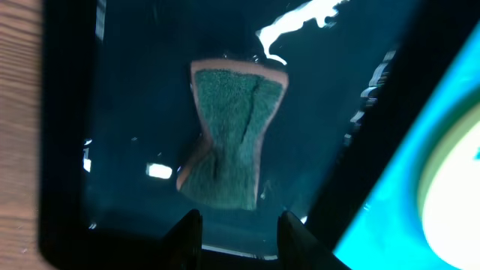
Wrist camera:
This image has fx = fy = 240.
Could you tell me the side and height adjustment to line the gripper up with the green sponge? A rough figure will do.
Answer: 1 cm to the left and 1 cm up
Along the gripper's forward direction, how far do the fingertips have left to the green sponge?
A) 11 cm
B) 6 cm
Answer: B)
